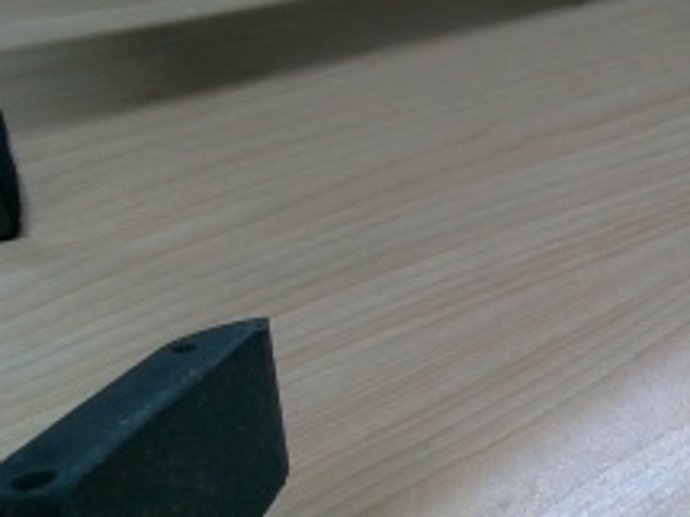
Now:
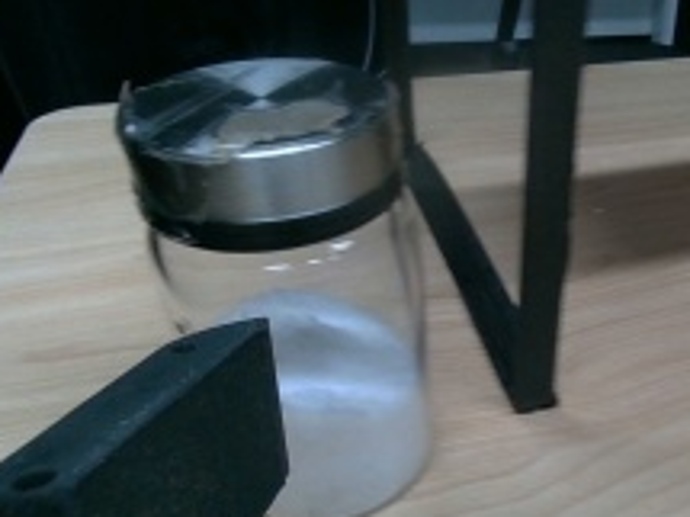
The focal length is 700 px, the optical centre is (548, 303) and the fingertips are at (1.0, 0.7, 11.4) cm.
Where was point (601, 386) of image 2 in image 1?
[88, 211]
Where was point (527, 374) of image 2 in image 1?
out of view
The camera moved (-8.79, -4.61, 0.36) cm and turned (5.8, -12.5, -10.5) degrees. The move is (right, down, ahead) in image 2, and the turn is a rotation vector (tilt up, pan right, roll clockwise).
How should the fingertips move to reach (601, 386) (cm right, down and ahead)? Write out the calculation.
In image 1: (88, 211)
Lens distortion: small
Corrected for the turn = (88, 211) rotated by (-5.8, 12.5, 10.5) degrees = (300, 228)
Shift in x = 300 - 601 = -301 px
Pixels from centre = 300 - 548 = -248 px
Depth = (focal length · move right - pixels from centre · move ahead) / shift = (700 · (-8.79) - (-248) · 0.36) / (-301) = (-6153 - (-89.28)) / (-301) = -6063.72 / (-301) = 20.1 cm
Right of the camera = (x - centre x) · depth / focal length = (601 - 548) · 20.1 / 700 = 1.5 cm
Down from the camera = (y - centre y) · depth / focal length = (386 - 303) · 20.1 / 700 = 2.4 cm
From the fingertips = (right, down, depth) - fingertips = (1.5, 2.4, 20.1) - (1.0, 0.7, 11.4) = (0.5, 1.7, 8.7) cm
Between the fingers? no
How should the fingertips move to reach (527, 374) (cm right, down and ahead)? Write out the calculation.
In image 1: out of view, so can't triangulate
Estimated depth ≈ 18.2 cm
Right of the camera = (x - centre x) · depth / focal length = (527 - 548) · 18.2 / 700 = -0.5 cm
Down from the camera = (y - centre y) · depth / focal length = (374 - 303) · 18.2 / 700 = 1.8 cm
From the fingertips = (right, down, depth) - fingertips = (-0.5, 1.8, 18.2) - (1.0, 0.7, 11.4) = (-1.5, 1.1, 6.8) cm
Between the fingers? no
